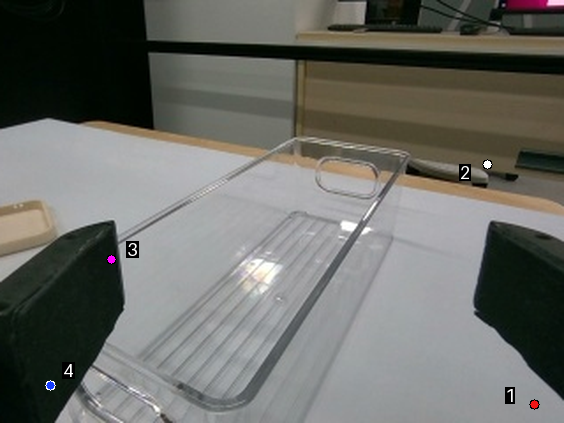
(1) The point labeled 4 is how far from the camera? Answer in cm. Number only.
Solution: 6
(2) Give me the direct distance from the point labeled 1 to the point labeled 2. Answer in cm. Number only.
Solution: 132
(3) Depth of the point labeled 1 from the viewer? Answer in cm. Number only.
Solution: 19
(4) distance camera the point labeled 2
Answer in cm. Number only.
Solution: 135
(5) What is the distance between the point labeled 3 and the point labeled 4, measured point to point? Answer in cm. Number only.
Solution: 3
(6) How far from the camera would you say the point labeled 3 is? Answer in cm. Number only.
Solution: 9
